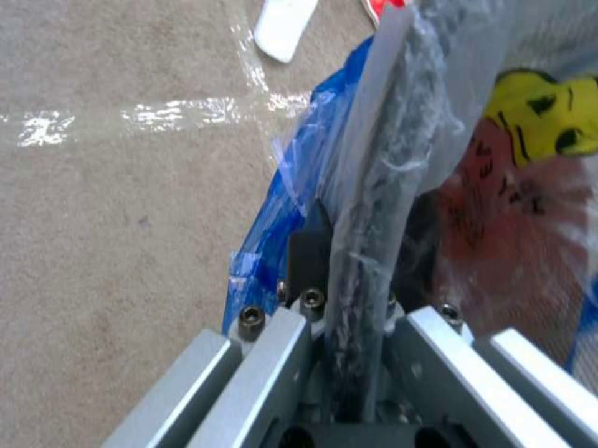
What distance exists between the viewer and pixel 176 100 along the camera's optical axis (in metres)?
0.511

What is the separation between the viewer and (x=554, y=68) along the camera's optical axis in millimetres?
139

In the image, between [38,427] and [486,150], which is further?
[38,427]

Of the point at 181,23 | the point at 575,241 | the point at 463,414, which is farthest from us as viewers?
the point at 181,23

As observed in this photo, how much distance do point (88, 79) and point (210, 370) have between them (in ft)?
1.725

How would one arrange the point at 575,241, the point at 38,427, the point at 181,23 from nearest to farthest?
the point at 575,241
the point at 38,427
the point at 181,23

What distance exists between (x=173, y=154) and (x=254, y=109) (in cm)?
16.5

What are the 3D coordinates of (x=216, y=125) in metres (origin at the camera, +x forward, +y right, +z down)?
(0.527, -0.143, -0.127)

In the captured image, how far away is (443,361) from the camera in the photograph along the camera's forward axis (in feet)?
0.242

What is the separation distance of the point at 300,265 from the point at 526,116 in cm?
14.0

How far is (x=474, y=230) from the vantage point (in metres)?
0.192

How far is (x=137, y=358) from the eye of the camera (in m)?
0.382

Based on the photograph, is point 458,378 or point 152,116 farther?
point 152,116

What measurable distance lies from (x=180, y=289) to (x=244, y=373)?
1.273 ft

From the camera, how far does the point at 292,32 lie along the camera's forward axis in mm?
658

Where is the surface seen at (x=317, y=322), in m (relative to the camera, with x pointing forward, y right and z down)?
(0.100, 0.006, 0.024)

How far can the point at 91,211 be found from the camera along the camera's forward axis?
16.21 inches

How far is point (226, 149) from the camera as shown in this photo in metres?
0.521

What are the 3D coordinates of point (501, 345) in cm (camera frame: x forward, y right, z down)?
(7.8, 5.2, 2.4)

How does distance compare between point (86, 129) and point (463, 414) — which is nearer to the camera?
point (463, 414)

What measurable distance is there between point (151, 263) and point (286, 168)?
0.349m

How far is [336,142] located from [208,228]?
0.375m

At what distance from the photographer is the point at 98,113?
0.453 meters
